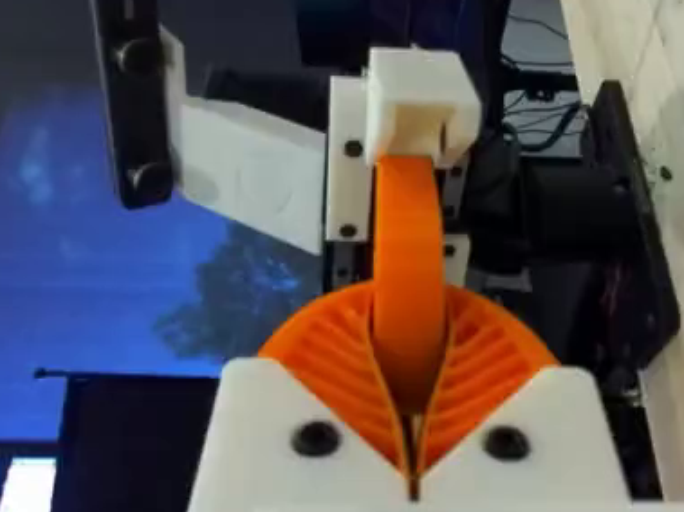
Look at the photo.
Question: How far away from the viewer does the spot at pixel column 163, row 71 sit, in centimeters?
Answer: 32.8 cm.

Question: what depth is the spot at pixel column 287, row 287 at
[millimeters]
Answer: 2610 mm.

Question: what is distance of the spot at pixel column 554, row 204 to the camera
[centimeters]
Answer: 40.2 cm.

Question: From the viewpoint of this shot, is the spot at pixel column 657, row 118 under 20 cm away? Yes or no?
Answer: No.

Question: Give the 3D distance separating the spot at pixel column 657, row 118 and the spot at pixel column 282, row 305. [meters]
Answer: 2.240 m.

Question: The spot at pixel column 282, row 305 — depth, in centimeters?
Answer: 257.4 cm.

